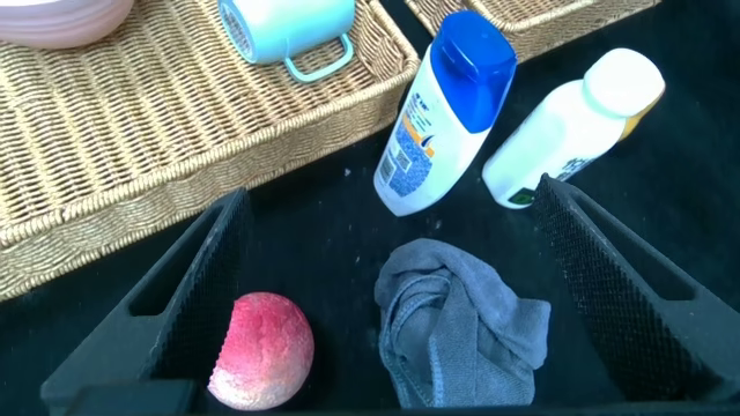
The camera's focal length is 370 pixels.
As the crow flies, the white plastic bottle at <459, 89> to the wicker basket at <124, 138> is 25.9 cm.
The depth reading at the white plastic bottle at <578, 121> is 24.4 cm.
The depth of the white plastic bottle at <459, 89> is 19.2 cm.
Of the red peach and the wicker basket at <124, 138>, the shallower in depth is the red peach.
